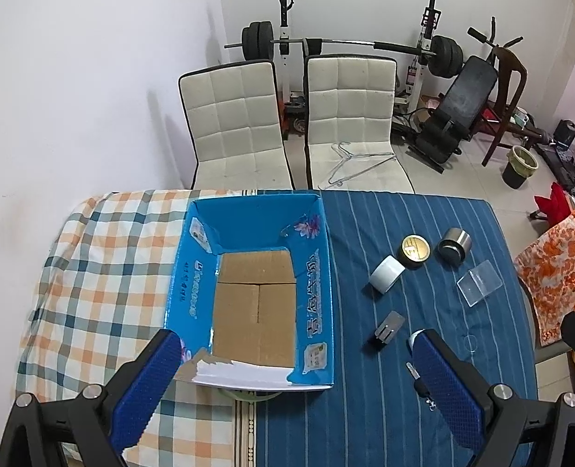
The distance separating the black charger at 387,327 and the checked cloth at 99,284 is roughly 630 mm.
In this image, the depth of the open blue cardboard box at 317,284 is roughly 466 mm.
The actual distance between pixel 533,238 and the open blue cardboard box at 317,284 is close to 1861 mm.
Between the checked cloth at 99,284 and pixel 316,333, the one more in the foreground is pixel 316,333.
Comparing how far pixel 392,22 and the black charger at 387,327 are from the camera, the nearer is the black charger at 387,327.
